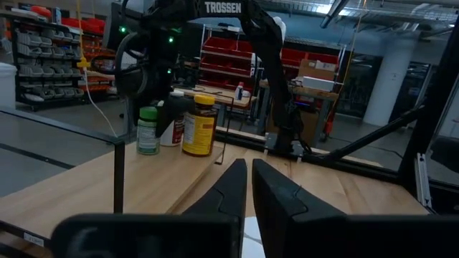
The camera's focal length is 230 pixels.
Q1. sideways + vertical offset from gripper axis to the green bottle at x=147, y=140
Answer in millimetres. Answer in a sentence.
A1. The alignment correction needed for the green bottle at x=147, y=140 in the gripper's frame is 184 mm to the left and 124 mm down.

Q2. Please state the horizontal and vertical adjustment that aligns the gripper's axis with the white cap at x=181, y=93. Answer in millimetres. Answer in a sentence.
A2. The alignment correction needed for the white cap at x=181, y=93 in the gripper frame is 123 mm to the left and 41 mm down.

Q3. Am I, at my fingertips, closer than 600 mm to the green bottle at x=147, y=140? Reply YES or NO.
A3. YES

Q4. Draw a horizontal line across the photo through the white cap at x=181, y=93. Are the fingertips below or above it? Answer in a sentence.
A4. The fingertips appear below the white cap at x=181, y=93 in the photo.

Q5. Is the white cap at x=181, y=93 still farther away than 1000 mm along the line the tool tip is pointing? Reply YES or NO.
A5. NO

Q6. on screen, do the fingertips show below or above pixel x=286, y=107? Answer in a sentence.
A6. The fingertips appear below pixel x=286, y=107 in the image.

